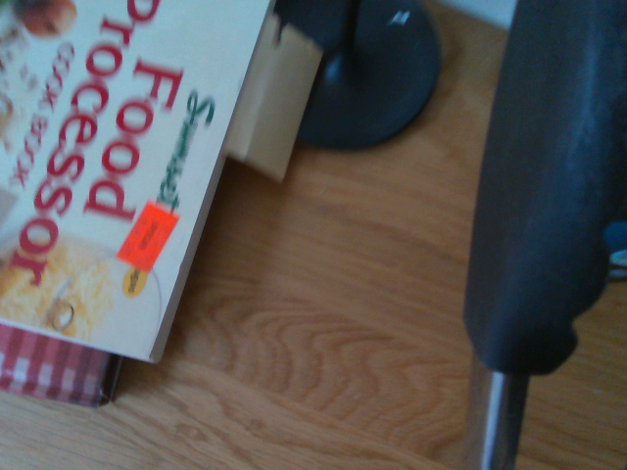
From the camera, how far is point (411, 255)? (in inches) 13.3 inches.
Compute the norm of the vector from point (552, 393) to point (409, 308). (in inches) 3.4 inches.
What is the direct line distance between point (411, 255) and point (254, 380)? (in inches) 4.4 inches.
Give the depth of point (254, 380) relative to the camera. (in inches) 12.6 inches.
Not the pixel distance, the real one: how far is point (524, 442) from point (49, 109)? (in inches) 12.0 inches.
